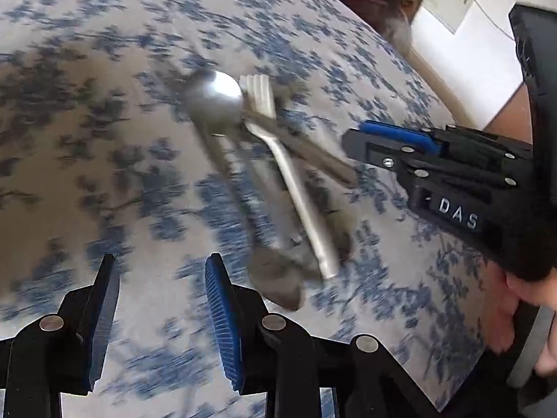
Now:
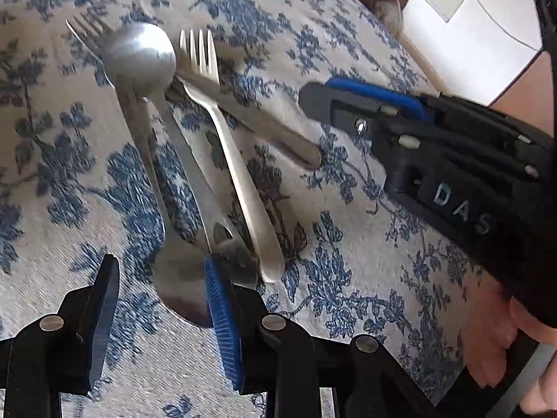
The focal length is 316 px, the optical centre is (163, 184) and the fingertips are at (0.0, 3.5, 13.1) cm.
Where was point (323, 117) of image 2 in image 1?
[360, 156]
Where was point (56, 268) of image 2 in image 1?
[165, 276]
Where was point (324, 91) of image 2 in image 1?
[360, 136]
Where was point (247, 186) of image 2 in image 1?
[307, 204]
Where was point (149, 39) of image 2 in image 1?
[221, 85]
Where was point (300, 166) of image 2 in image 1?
[343, 185]
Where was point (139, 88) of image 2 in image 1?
[214, 125]
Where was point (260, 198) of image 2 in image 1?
[317, 213]
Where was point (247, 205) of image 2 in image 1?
[308, 218]
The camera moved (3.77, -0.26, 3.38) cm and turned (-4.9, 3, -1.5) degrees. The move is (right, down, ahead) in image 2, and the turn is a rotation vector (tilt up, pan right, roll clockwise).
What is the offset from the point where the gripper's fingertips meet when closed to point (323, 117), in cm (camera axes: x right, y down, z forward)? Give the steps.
In image 1: (360, 156)
Lens distortion: too large to triangulate
Depth ≈ 12.5 cm
Right of the camera ≈ 7.1 cm
Down from the camera ≈ -3.0 cm
From the fingertips = (right, down, depth) - fingertips = (7.1, -3.0, 12.5) - (0.0, 3.5, 13.1) = (7.1, -6.5, -0.6) cm
Between the fingers? no
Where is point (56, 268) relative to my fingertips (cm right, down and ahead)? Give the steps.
In image 1: (165, 276)
Lens distortion: small
With the camera's turn undone = (165, 276) rotated by (4.9, -3, 1.5) degrees = (147, 247)
Shift in x = 147 - 56 = 91 px
Pixels from centre = 147 - 163 = -16 px
Depth = (focal length × move right - pixels from centre × move ahead) / shift = (316 × 3.77 - (-16) × 3.38) / 91 = (1191.32 - (-54.08)) / 91 = 1245.4 / 91 = 13.7 cm
Right of the camera ≈ -4.9 cm
Down from the camera ≈ 3.8 cm
From the fingertips = (right, down, depth) - fingertips = (-4.9, 3.8, 13.7) - (0.0, 3.5, 13.1) = (-4.9, 0.3, 0.6) cm
Between the fingers? maybe
